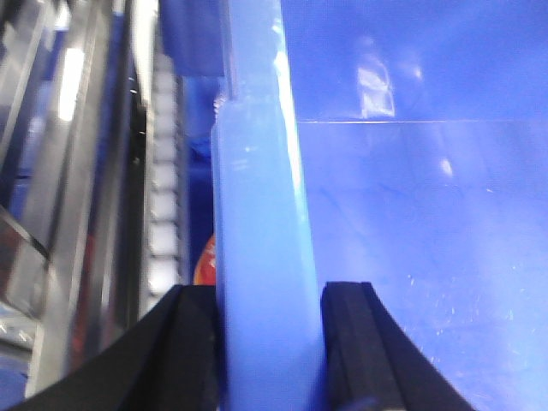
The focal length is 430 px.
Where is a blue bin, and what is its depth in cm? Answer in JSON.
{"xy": [258, 196], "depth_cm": 9.7}
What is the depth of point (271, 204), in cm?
9.7
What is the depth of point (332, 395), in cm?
8.0
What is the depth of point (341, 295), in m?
0.096
